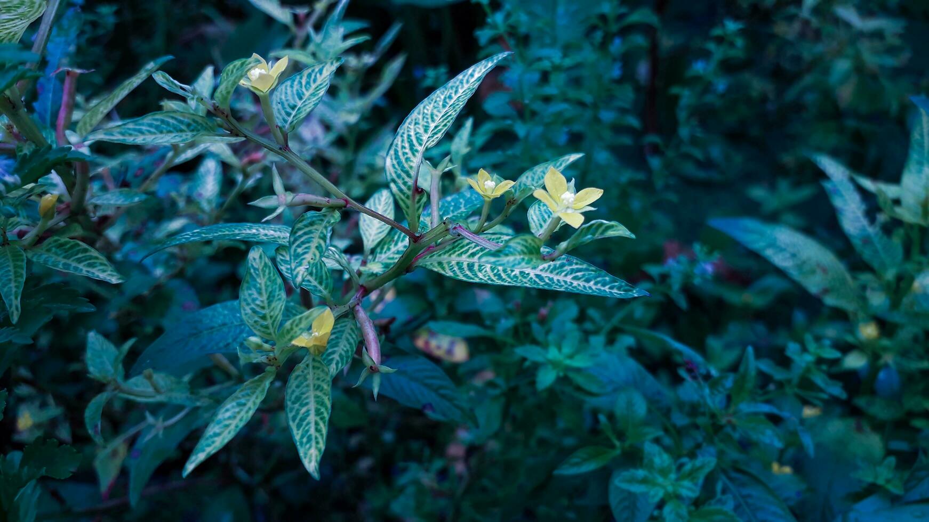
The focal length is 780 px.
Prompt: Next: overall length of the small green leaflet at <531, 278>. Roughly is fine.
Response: 6 centimetres

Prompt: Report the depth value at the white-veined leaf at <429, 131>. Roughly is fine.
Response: 22 centimetres

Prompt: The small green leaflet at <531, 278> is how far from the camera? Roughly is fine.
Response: 20 centimetres

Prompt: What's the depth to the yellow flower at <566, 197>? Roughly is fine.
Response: 20 centimetres

